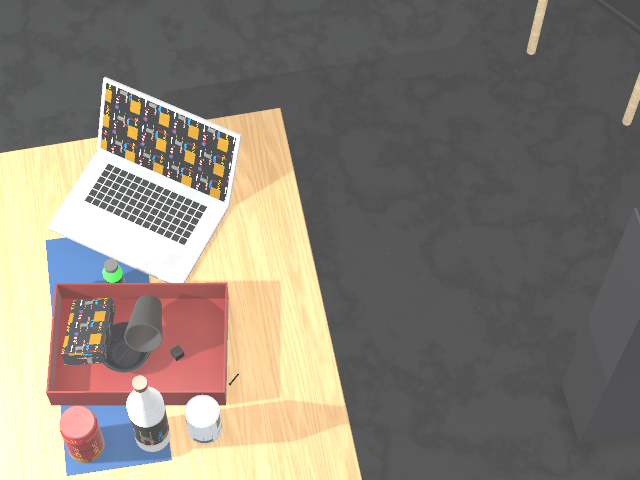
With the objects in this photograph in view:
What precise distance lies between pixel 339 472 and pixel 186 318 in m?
0.49

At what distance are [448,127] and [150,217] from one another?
140.2 centimetres

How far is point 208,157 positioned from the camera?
340.4 cm

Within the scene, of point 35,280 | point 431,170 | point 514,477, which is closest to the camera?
point 35,280

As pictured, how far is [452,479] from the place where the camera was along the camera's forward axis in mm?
4062

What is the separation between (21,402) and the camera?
3.26 m

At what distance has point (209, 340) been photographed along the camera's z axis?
10.905 ft

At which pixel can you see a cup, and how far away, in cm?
[145,325], 329.4 cm

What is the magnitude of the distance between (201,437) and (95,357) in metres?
0.28

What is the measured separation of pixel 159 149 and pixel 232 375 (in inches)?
22.10

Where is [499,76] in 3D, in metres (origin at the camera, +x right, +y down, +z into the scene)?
(0.560, -0.510, 4.668)

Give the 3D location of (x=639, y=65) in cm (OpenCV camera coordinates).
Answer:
(100.3, -54.8, 469.3)

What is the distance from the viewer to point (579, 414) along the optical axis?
4.05 m

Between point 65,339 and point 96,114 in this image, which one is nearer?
point 65,339

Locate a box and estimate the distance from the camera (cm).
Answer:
[88,331], 323.3 cm

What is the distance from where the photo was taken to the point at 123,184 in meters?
3.50

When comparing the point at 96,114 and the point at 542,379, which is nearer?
the point at 542,379

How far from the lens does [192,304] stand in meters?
3.36

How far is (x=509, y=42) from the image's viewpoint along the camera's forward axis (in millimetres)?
4728
